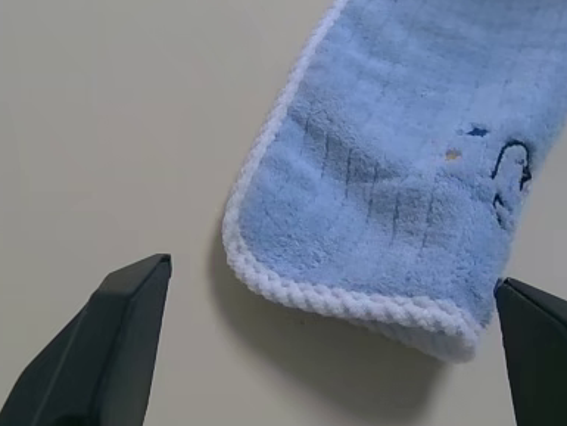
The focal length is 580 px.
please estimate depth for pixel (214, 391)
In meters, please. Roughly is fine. It's 0.21 m away.
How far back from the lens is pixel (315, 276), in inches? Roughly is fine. Roughly 8 in.
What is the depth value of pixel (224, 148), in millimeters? 255 mm or so.
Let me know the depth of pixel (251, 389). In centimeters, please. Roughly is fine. I'd estimate 21 cm.
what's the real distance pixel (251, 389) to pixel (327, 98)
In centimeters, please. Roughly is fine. Looks like 13 cm.
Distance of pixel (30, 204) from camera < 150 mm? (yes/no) No.
